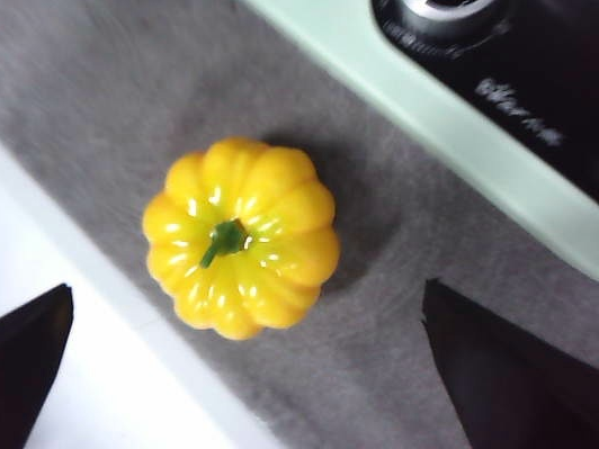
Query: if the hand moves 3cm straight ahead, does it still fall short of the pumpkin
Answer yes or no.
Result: Yes
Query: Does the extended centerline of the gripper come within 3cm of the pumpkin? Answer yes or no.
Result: Yes
